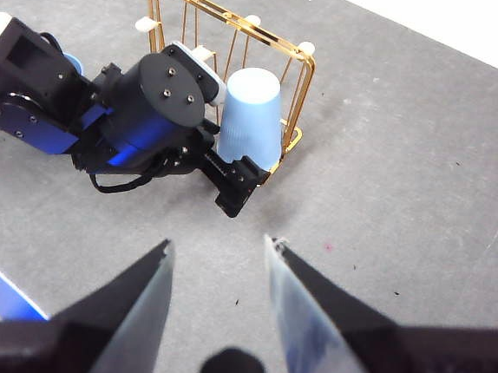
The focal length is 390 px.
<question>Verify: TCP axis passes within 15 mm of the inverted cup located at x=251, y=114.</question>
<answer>No</answer>
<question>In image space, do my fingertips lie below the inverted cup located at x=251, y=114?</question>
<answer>Yes.</answer>
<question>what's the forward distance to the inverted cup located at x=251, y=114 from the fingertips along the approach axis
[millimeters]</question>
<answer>Looks like 278 mm.</answer>
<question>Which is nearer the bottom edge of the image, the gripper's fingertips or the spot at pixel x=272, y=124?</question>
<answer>The gripper's fingertips are closer to the bottom edge than the spot at pixel x=272, y=124.</answer>
